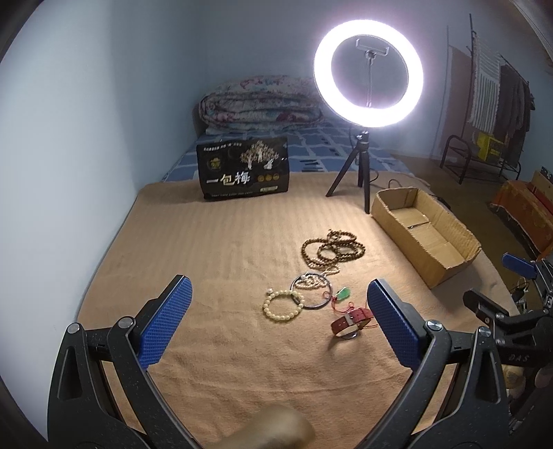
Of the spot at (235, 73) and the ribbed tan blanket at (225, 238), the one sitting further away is the spot at (235, 73).
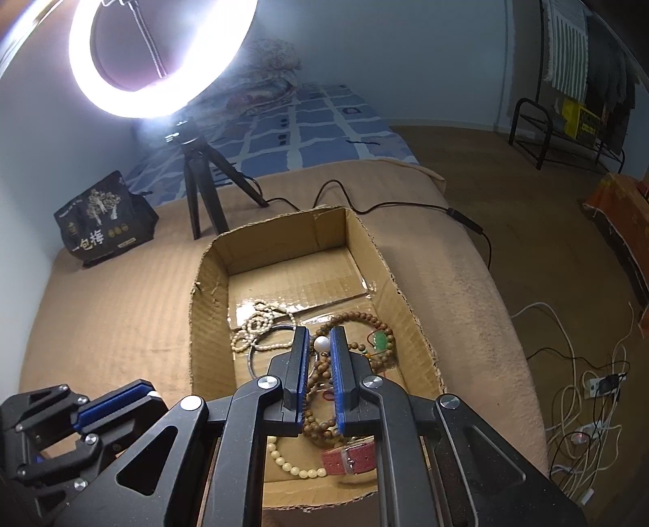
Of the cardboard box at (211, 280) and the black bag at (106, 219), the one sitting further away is the black bag.
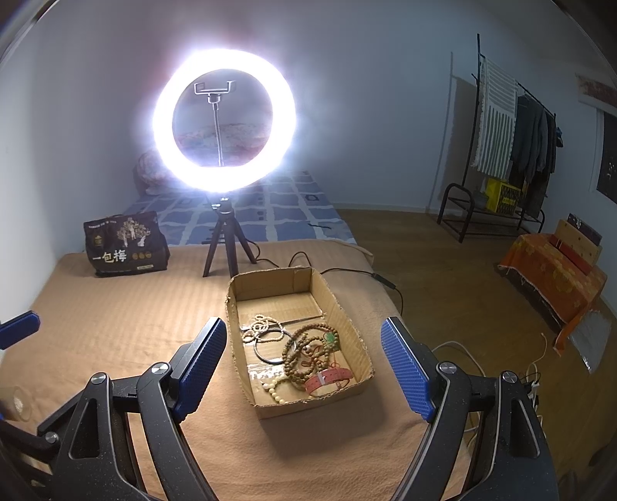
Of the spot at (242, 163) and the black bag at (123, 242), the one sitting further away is the black bag at (123, 242).
